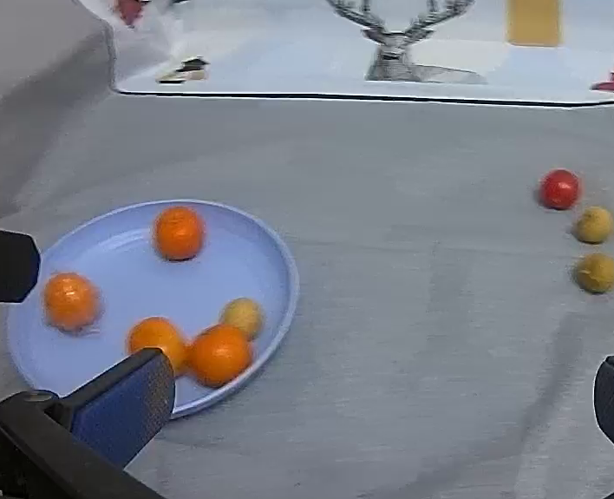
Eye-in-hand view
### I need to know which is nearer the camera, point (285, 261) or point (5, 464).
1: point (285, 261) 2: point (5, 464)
2

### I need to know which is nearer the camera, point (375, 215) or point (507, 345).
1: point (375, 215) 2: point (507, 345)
2

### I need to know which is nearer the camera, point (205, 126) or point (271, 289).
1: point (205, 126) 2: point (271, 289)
2

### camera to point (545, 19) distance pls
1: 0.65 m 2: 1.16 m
1

